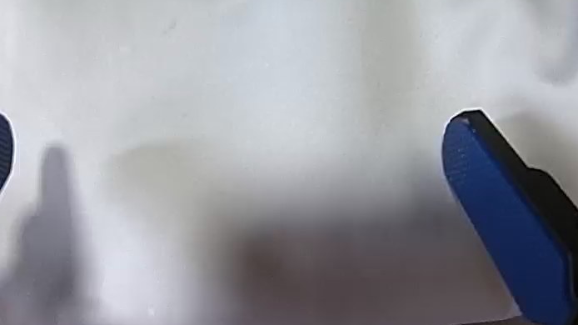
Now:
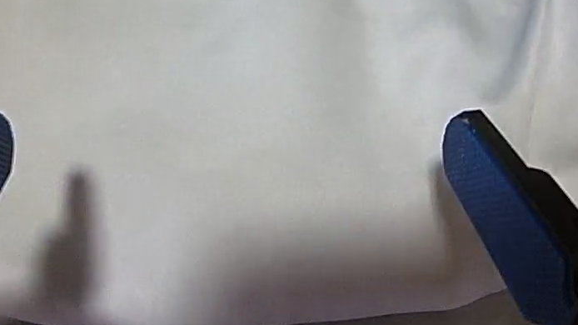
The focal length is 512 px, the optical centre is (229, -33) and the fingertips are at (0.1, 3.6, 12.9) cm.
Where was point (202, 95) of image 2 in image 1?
[224, 69]
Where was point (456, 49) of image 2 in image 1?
[516, 17]
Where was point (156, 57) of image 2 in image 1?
[171, 28]
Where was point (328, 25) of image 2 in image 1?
out of view
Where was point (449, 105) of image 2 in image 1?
[505, 84]
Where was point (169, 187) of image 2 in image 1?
[185, 179]
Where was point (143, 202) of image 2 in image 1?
[156, 196]
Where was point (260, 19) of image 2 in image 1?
out of view
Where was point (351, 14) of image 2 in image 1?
out of view
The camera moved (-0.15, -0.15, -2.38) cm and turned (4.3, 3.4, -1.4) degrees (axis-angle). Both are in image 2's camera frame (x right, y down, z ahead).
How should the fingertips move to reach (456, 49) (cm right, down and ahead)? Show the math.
In image 1: (516, 17)
Lens distortion: too large to triangulate
Estimated depth ~ 15.4 cm
Right of the camera ~ 7.4 cm
Down from the camera ~ 2.7 cm
From the fingertips = (right, down, depth) - fingertips = (7.4, 2.7, 15.4) - (0.1, 3.6, 12.9) = (7.3, -0.9, 2.5) cm
If I closed now, would that point be between the fingertips? no
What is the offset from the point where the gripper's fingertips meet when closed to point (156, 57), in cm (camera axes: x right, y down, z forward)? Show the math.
In image 1: (171, 28)
Lens distortion: small
Without the rotation = (171, 28) rotated by (-4.3, -3.4, 1.4) degrees = (137, 66)
Disparity in x = 137 - 156 = -19 px
Pixels from centre = 137 - 229 = -92 px
Depth = (focal length * move right - pixels from centre * move ahead) / disparity = (512 * (-0.15) - (-92) * (-2.38)) / (-19) = (-76.8 - 218.96) / (-19) = -295.76 / (-19) = 15.6 cm
Right of the camera = (x - centre x) * depth / focal length = (156 - 229) * 15.6 / 512 = -2.2 cm
Down from the camera = (y - centre y) * depth / focal length = (57 - (-33)) * 15.6 / 512 = 2.7 cm
From the fingertips = (right, down, depth) - fingertips = (-2.2, 2.7, 15.6) - (0.1, 3.6, 12.9) = (-2.3, -0.9, 2.7) cm
If I closed now, would that point be between the fingertips? no
